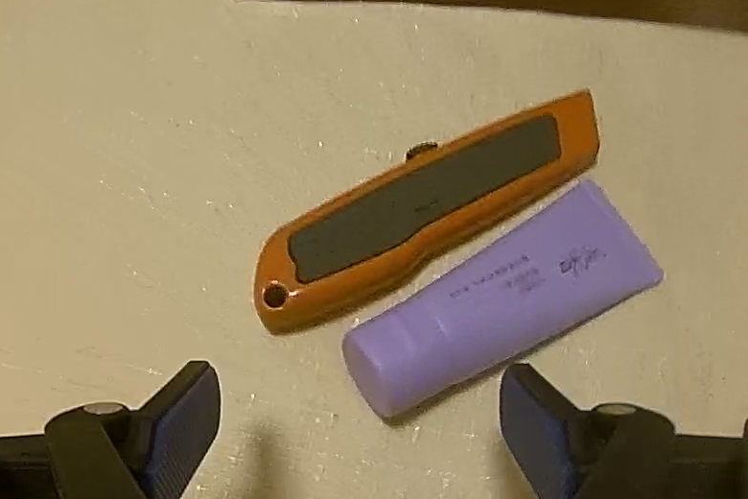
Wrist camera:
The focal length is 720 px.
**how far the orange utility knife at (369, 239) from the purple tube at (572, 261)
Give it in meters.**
0.063 meters

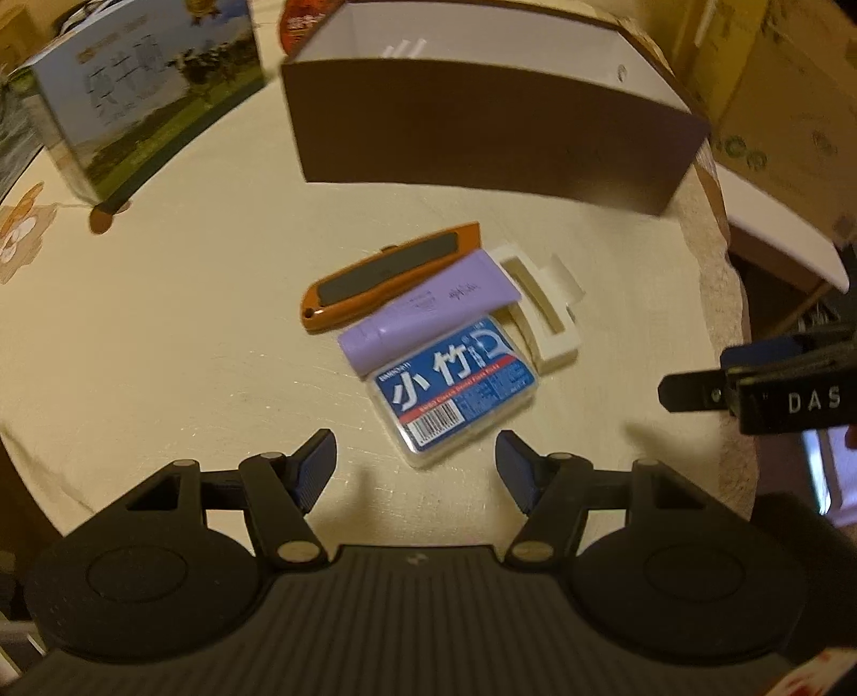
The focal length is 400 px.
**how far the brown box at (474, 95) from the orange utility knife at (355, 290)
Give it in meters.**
0.162 meters

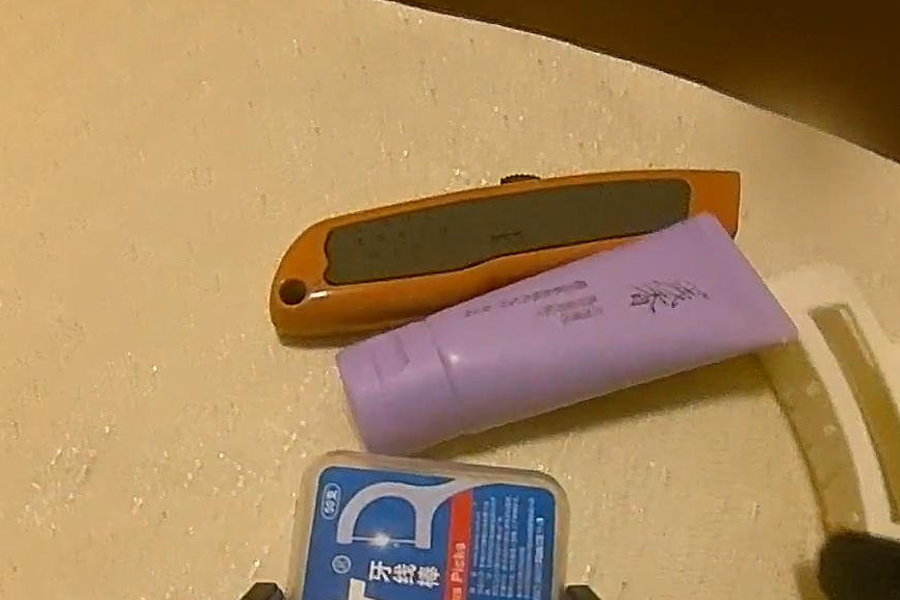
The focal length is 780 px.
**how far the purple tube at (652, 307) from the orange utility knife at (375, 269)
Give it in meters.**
0.068 meters

